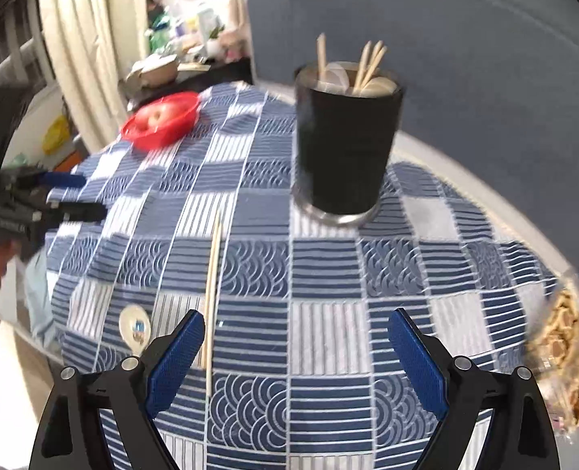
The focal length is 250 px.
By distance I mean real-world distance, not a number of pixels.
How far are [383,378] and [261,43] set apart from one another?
29.49 inches

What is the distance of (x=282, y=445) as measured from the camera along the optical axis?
15.5cm

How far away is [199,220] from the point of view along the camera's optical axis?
1.000 feet

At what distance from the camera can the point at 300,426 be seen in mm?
165

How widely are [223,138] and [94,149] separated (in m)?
1.006

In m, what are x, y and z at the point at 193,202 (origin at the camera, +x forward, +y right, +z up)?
(0.327, -0.133, 0.046)

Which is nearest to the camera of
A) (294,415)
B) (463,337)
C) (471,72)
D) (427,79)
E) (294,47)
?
(294,415)

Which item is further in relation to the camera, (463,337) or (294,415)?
(463,337)

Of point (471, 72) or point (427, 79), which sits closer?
point (471, 72)

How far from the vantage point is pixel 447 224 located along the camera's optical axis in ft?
0.935

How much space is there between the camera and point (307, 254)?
0.882 feet

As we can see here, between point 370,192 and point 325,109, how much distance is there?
11.3 cm

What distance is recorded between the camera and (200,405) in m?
0.176

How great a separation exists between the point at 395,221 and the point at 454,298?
11.8 cm

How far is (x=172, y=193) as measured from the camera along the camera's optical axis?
34.0cm

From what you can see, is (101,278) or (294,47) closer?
(101,278)

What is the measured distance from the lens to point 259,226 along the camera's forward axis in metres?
0.295

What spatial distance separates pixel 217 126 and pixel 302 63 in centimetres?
25.2

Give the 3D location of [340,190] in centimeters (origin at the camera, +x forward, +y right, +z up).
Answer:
(25.3, 5.3, 4.6)

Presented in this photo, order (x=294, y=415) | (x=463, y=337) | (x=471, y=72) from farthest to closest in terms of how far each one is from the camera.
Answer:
1. (x=471, y=72)
2. (x=463, y=337)
3. (x=294, y=415)

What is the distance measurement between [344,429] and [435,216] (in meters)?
0.277

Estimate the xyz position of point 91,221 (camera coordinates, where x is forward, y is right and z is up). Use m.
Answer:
(0.147, -0.153, 0.013)

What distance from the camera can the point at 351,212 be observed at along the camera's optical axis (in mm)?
279
